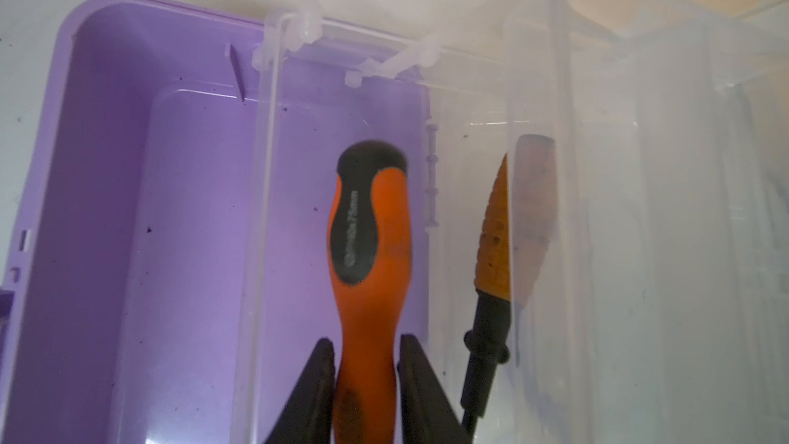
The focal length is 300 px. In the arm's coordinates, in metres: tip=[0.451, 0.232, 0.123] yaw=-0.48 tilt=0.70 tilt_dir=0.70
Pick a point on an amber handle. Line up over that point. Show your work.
Amber handle: pixel (497, 236)
Spot straight below the gripper: (363, 354)
Gap right in the picture ~ 0.057 m
Gap up in the picture ~ 0.034 m
Picture right, in the arm's axes = (cos(yaw), sin(yaw)) = (cos(-0.48), sin(-0.48)) = (0.887, -0.462)
Picture up, in the arm's axes = (-sin(yaw), cos(yaw)) = (0.462, 0.887)
Move = gap right * picture right + gap up * picture up = 0.057 * (0.887, -0.462) + 0.034 * (0.462, 0.887) = (0.066, 0.004) m
Target = tip + move = (0.451, 0.232) + (0.066, 0.004) = (0.517, 0.236) m
Distance to move = sqrt(0.066**2 + 0.004**2) = 0.066 m
Already lined up (within 0.02 m)? 0.066 >= 0.02, so no
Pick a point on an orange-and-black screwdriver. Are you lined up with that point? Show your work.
Orange-and-black screwdriver: pixel (368, 222)
Spot straight below the gripper: (363, 354)
Gap right in the picture ~ -0.004 m
Gap up in the picture ~ 0.038 m
Picture right, in the arm's axes = (cos(yaw), sin(yaw)) = (cos(-0.48), sin(-0.48)) = (0.887, -0.462)
Picture up, in the arm's axes = (-sin(yaw), cos(yaw)) = (0.462, 0.887)
Move = gap right * picture right + gap up * picture up = -0.004 * (0.887, -0.462) + 0.038 * (0.462, 0.887) = (0.014, 0.036) m
Target = tip + move = (0.451, 0.232) + (0.014, 0.036) = (0.465, 0.268) m
Distance to move = sqrt(0.014**2 + 0.036**2) = 0.039 m
Lined up (within 0.02 m)? 0.039 >= 0.02, so no
